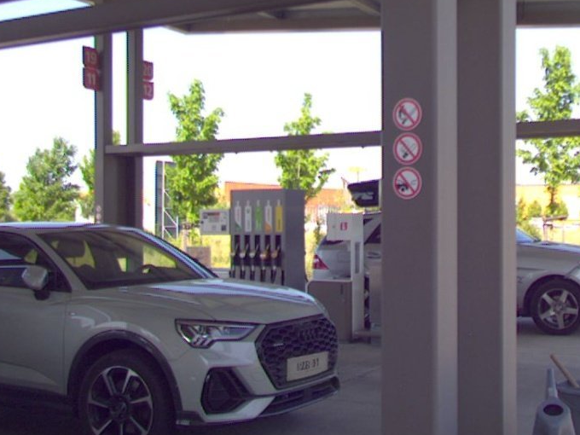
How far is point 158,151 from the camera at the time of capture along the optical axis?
481 inches

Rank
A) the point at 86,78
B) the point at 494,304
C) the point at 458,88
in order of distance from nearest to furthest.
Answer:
the point at 458,88
the point at 494,304
the point at 86,78

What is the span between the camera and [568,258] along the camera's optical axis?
11.1m

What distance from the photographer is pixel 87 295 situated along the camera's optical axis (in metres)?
5.70

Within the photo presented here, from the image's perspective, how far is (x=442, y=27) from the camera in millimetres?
2610

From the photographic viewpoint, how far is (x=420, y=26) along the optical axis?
2.67 metres

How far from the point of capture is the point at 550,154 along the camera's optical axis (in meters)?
23.4

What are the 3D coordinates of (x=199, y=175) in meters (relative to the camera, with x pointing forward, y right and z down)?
(29.67, -3.10, -1.41)

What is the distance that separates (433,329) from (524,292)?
166 centimetres

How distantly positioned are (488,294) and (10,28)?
8.30 m

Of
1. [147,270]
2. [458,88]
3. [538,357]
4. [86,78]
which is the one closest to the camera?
[458,88]

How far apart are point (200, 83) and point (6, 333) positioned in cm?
2481

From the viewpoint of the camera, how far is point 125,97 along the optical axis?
13337 millimetres

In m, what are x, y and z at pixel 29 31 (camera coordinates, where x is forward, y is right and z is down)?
(4.60, -1.38, -0.96)

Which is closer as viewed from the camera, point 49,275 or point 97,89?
point 49,275

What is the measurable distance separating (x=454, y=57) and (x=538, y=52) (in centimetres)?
2274

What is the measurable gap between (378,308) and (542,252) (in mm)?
2431

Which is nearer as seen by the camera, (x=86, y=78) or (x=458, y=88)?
(x=458, y=88)

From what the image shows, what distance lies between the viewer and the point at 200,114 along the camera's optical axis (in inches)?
1185

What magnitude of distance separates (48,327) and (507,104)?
20540mm

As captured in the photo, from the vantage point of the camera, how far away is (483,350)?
9927mm

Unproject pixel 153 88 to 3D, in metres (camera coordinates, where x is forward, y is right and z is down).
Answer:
(13.87, -2.18, -2.03)

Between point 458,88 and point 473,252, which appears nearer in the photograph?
point 458,88
